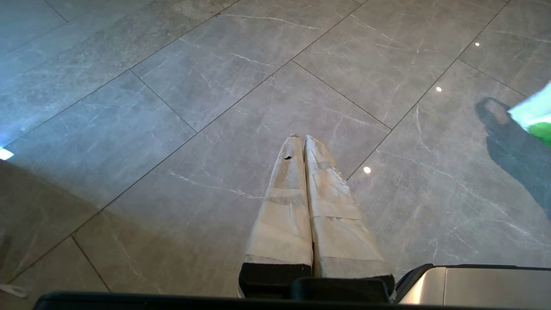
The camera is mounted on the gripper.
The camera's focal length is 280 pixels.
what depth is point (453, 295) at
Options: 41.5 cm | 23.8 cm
41.5 cm
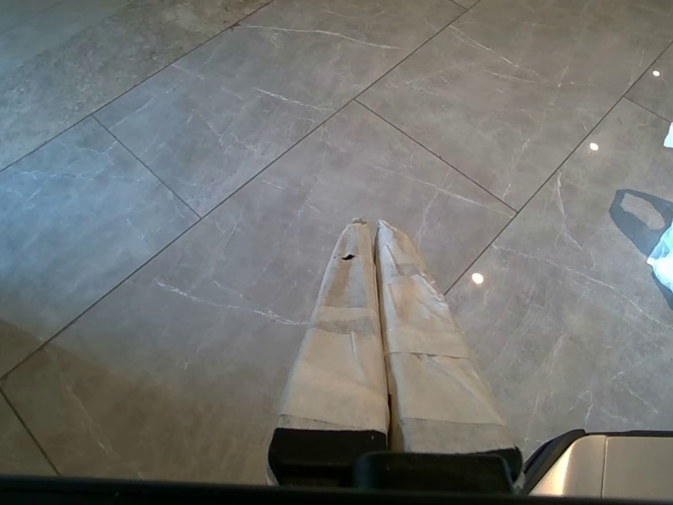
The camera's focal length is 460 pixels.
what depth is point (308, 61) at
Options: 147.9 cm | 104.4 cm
104.4 cm
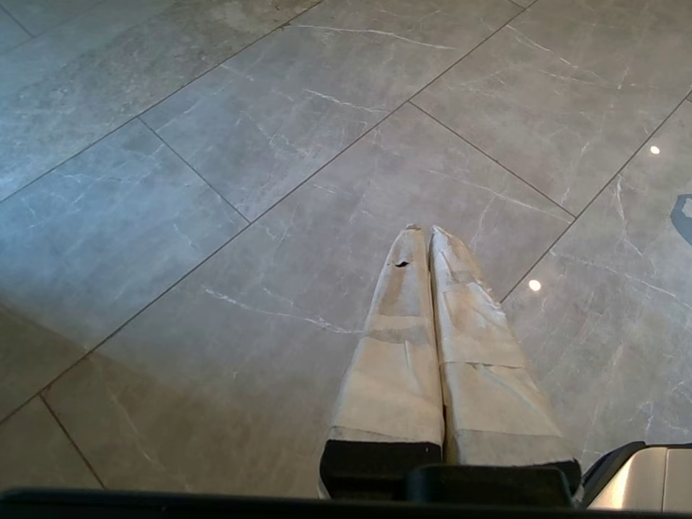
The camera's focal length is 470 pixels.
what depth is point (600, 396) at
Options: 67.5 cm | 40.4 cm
67.5 cm
